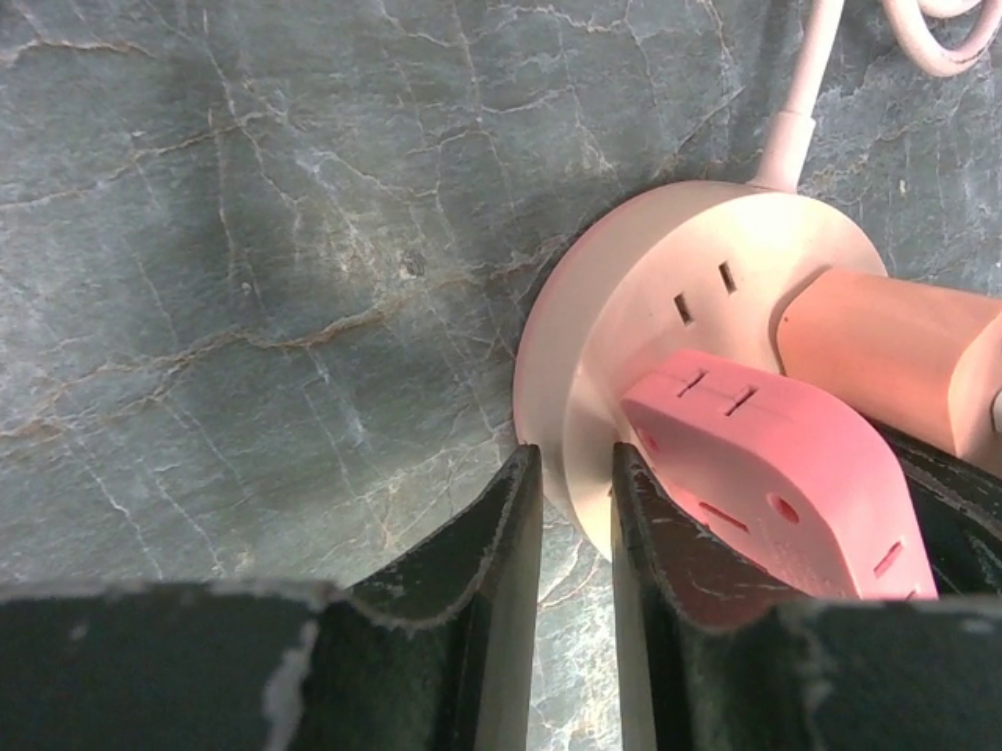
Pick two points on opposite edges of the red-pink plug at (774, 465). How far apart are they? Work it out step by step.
Actual size ≈ 6.4 cm
Endpoints: (650, 372), (933, 584)
Size in the image = √((933 - 650)² + (584 - 372)²) = 354 px
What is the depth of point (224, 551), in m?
0.139
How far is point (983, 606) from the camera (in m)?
0.034
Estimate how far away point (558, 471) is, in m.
0.145
